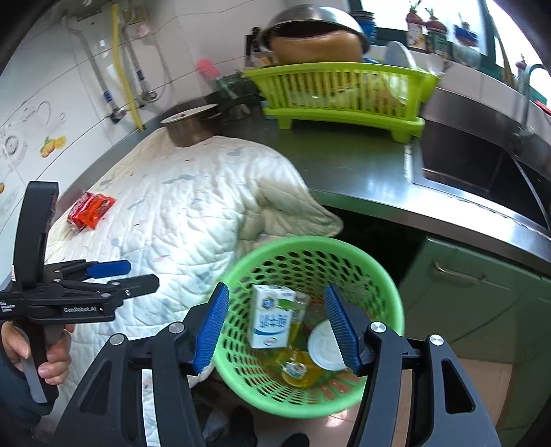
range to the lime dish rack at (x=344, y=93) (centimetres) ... 36.7
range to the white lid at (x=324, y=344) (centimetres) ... 32.9
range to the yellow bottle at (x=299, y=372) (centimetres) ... 31.2
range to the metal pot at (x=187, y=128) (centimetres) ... 52.2
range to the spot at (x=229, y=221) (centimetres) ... 34.0
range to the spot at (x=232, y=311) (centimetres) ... 32.7
